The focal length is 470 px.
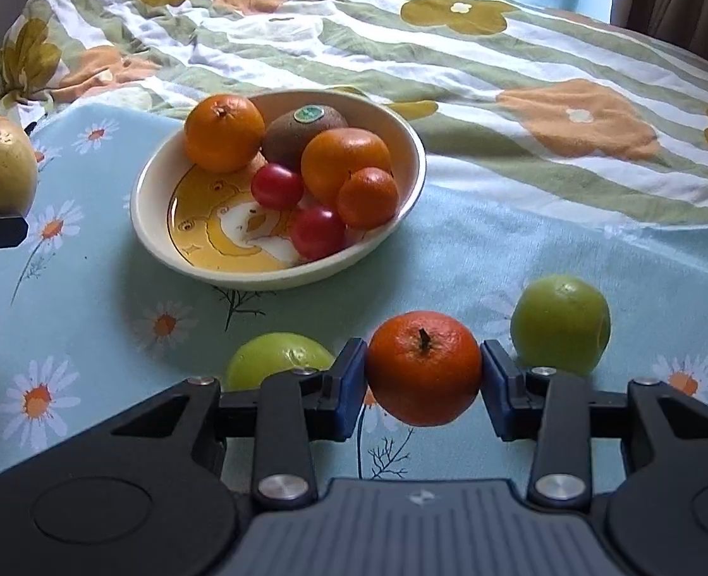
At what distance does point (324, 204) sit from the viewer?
11.93 inches

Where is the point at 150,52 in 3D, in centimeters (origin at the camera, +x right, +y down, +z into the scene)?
(-50.2, -53.5, 94.3)

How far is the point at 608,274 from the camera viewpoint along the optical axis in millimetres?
272

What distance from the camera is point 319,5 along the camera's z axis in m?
0.99

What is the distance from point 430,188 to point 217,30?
0.92 metres

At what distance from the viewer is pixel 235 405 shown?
0.313 feet

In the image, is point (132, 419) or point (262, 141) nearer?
point (132, 419)

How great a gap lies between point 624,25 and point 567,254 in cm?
126.3

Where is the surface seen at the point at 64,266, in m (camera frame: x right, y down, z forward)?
(-0.216, -0.010, 0.302)

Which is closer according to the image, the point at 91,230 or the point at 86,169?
the point at 91,230

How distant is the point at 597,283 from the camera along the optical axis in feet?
0.88

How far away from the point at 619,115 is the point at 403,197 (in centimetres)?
61.9

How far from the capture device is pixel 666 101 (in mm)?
729

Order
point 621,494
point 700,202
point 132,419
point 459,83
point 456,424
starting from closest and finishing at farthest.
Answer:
point 621,494 < point 132,419 < point 456,424 < point 700,202 < point 459,83

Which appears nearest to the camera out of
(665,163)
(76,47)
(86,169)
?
(86,169)

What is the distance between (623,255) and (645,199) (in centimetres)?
36.4

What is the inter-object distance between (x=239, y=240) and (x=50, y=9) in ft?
3.79

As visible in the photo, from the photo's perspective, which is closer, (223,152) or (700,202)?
(223,152)

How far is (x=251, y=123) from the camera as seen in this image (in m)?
0.32

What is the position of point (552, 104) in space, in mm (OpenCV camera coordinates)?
(334, -312, 709)

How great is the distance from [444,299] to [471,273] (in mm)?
27

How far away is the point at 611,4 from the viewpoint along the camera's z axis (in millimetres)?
1135

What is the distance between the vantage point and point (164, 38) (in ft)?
3.20
